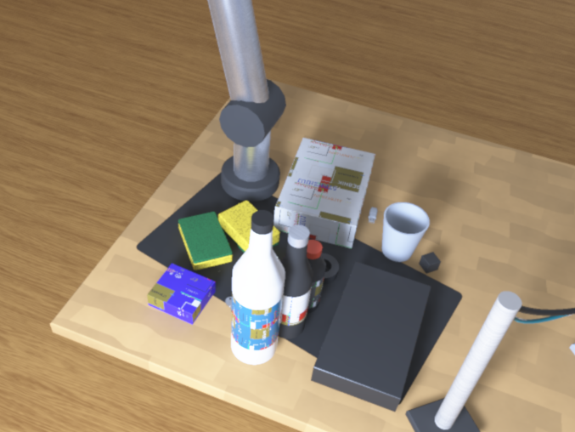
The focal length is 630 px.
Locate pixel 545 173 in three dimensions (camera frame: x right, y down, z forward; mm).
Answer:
(577, -94, 1402)

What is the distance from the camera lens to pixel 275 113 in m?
1.164

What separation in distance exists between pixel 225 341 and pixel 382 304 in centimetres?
27.1

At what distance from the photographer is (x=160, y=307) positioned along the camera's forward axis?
1.061 meters

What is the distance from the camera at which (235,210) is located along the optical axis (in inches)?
47.31

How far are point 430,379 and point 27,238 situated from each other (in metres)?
1.594

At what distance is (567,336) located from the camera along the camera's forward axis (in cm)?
109.7

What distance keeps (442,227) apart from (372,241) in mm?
156

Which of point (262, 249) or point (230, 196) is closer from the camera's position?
point (262, 249)

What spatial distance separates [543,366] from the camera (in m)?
1.051

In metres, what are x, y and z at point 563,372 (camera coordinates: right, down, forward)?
(0.461, 0.260, 1.045)

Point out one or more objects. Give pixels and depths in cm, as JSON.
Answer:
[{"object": "box", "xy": [324, 191], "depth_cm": 121.5}, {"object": "bottle", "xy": [257, 295], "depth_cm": 88.1}, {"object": "block", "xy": [430, 262], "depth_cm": 115.8}]

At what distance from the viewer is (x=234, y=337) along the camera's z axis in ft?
3.235

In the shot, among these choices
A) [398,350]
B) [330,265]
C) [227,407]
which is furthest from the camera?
[227,407]

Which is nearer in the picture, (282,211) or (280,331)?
(280,331)

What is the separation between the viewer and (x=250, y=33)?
105.4cm

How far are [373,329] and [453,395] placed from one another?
185 mm

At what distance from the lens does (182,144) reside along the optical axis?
254.2cm
